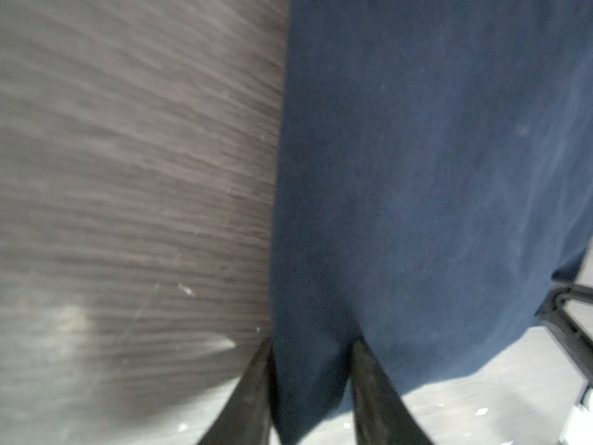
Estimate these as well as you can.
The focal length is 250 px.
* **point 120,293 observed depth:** 7cm
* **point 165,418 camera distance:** 9cm
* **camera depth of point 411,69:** 7cm
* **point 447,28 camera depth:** 7cm
